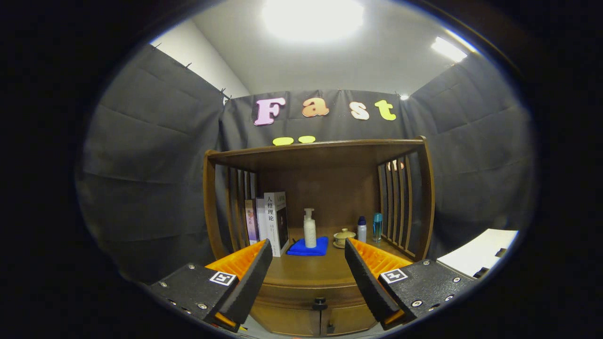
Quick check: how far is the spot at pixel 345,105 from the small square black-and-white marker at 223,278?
approx 1415 millimeters
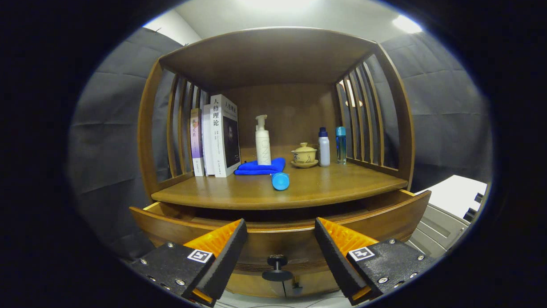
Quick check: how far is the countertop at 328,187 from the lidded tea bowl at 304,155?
approx 189 millimeters
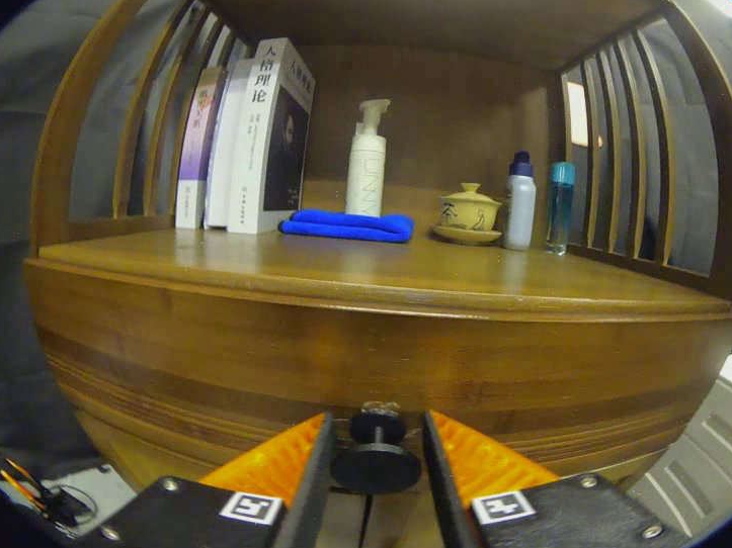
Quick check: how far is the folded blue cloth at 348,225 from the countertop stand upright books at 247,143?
approx 149 millimeters
